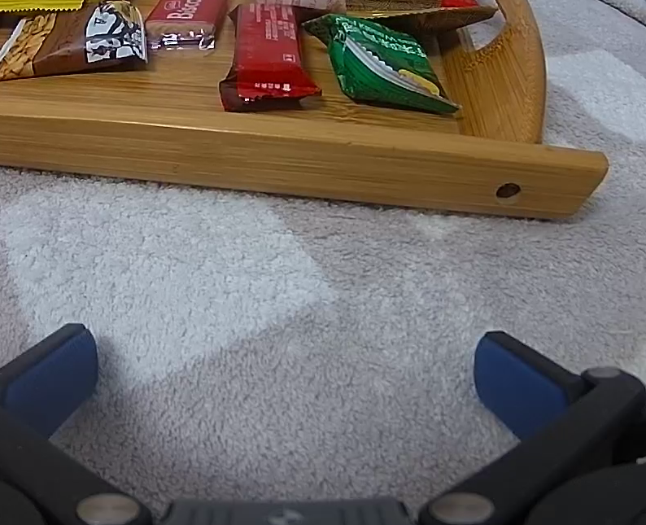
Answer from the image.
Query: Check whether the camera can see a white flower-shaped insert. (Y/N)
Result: N.
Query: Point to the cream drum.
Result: I can't answer that: there isn't a cream drum in the photo.
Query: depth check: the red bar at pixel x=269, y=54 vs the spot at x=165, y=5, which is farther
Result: The spot at x=165, y=5.
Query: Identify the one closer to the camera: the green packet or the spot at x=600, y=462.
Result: The spot at x=600, y=462.
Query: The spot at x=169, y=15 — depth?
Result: 0.260 m.
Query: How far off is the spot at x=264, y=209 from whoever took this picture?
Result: 0.193 m.
